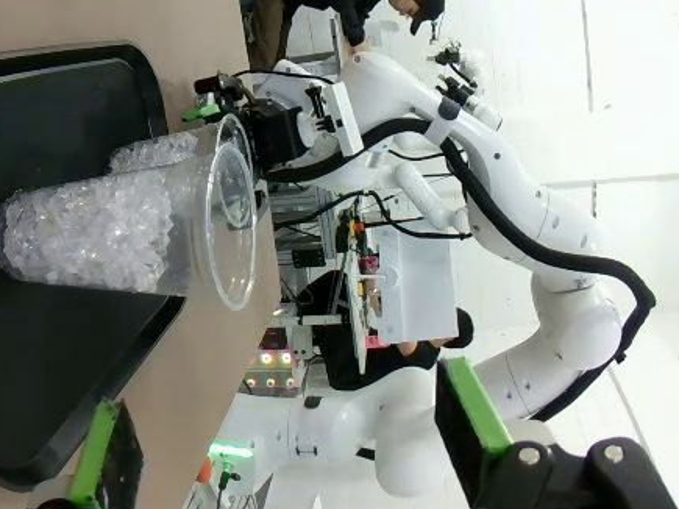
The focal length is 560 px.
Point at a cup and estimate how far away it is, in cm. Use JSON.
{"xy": [152, 230], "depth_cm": 28.6}
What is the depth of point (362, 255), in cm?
286.8
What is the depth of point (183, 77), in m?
0.630
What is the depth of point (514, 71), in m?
3.632
